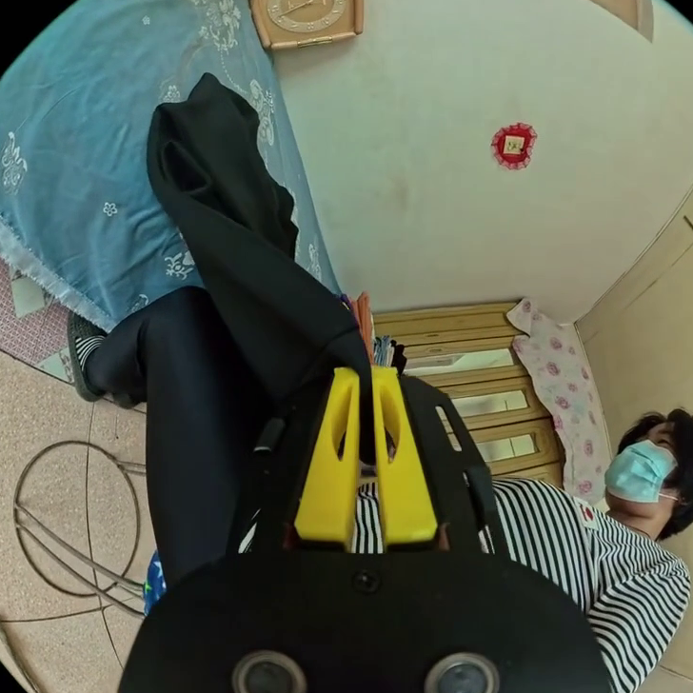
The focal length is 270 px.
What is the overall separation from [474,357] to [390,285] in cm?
92.0

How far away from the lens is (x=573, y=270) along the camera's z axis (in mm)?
1768

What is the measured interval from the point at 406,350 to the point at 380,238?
94.1 cm

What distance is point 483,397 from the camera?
6.377ft

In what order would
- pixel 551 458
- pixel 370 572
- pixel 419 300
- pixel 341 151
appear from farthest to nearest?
pixel 419 300, pixel 551 458, pixel 341 151, pixel 370 572

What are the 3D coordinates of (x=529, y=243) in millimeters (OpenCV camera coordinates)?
(1304, -791, 1588)

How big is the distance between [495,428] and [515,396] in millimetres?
325

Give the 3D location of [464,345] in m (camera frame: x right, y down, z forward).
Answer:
(0.990, -0.028, 2.118)

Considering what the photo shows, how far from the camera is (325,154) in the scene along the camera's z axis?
114.4 cm

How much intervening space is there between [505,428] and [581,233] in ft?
5.365

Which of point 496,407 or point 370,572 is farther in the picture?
point 496,407

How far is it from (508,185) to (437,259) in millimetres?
737

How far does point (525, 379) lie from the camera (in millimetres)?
1890

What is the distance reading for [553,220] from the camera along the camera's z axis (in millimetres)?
1370

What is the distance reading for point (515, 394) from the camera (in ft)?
6.161

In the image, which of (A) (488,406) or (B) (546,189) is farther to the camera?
(A) (488,406)

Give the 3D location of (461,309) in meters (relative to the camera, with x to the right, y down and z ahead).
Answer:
(1.031, -0.350, 2.272)

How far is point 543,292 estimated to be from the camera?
2.082m

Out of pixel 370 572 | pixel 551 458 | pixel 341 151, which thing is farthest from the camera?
pixel 551 458

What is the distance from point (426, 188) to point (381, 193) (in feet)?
0.841

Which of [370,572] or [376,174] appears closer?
[370,572]

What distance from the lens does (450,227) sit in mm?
1556

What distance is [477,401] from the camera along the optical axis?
76.54 inches
